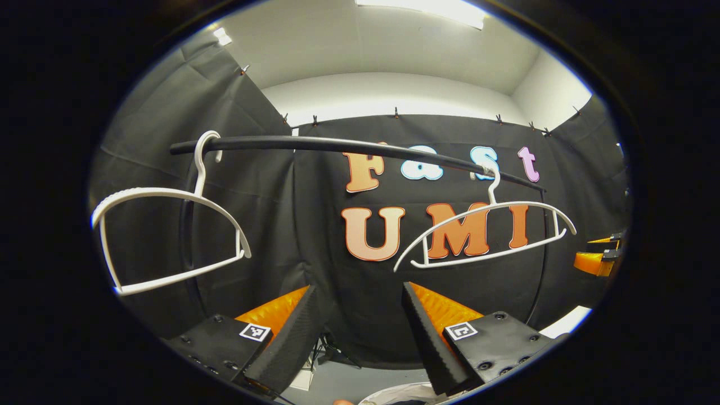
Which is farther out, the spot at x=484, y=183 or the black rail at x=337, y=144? the spot at x=484, y=183
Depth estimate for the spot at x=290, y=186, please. 104.0 cm
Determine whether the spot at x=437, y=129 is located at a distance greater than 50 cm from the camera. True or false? true
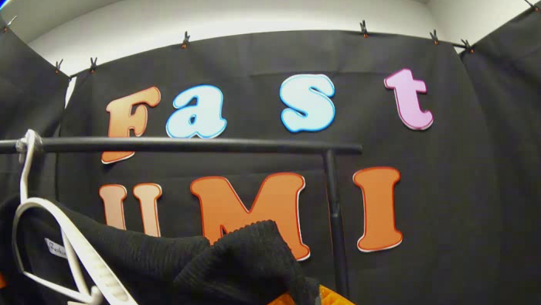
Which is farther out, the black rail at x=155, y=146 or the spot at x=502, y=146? the spot at x=502, y=146
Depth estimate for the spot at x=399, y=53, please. 101.3 cm
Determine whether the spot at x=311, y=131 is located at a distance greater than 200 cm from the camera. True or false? false
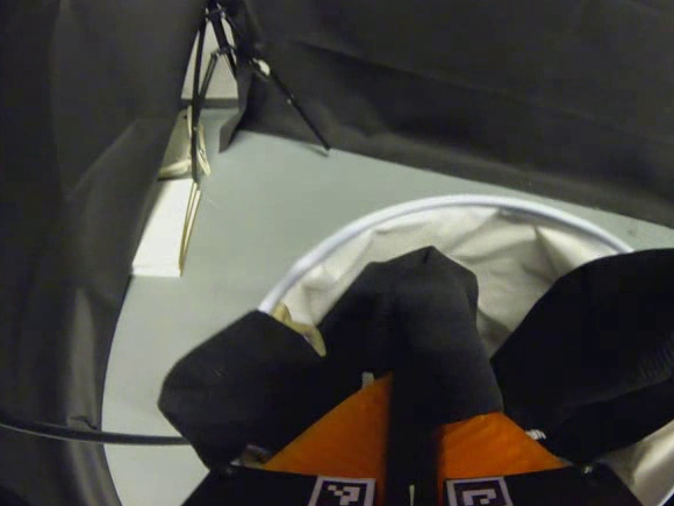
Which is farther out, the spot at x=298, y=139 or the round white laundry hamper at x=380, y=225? the spot at x=298, y=139
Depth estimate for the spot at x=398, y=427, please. 10.6 cm
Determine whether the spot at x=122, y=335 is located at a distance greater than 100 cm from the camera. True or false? false
